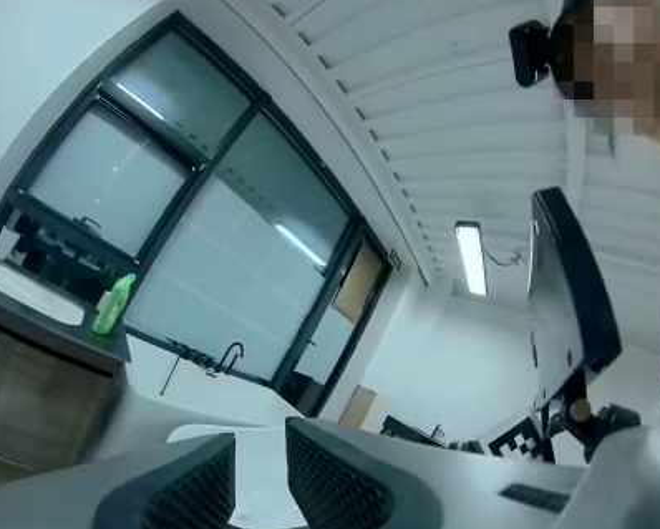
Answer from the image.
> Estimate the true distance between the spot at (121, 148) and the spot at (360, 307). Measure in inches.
Roughly 112.9 in.
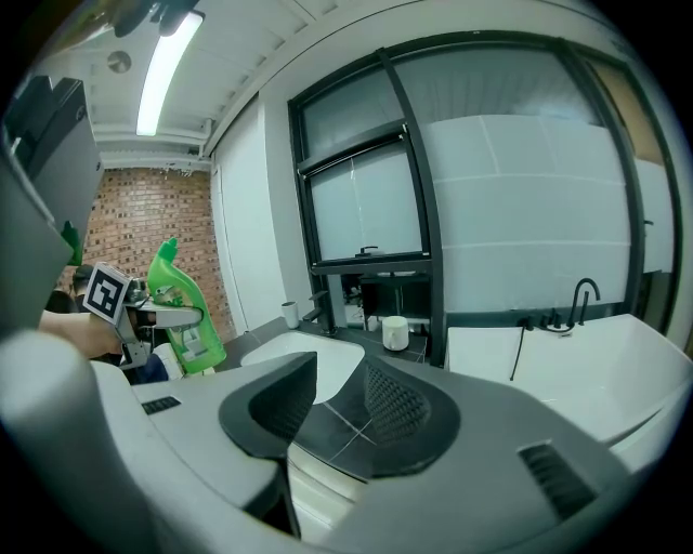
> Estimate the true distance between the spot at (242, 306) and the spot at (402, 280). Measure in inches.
Roughly 65.7 in.
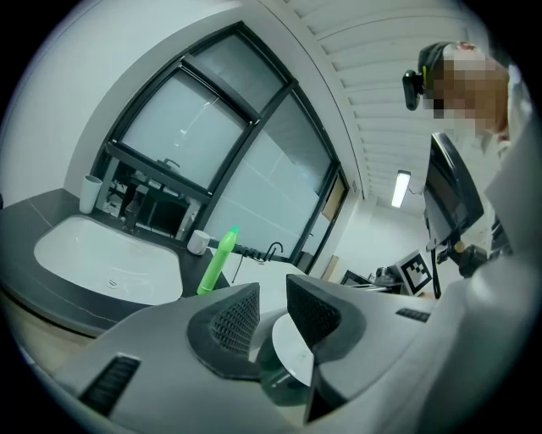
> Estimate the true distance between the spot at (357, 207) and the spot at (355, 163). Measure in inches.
Roughly 48.7 in.
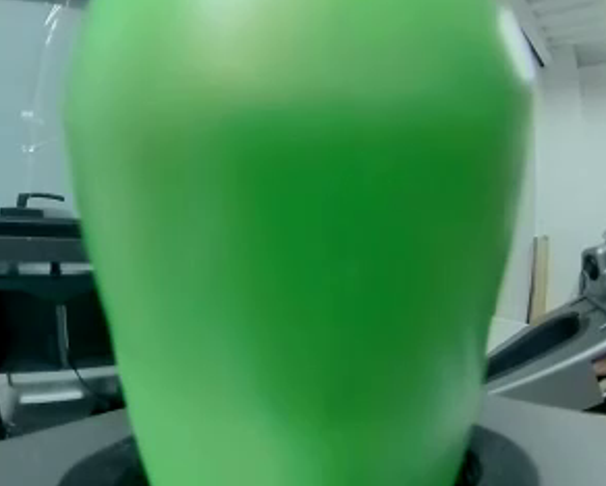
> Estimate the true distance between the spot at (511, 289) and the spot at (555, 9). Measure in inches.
Roughly 95.4 in.
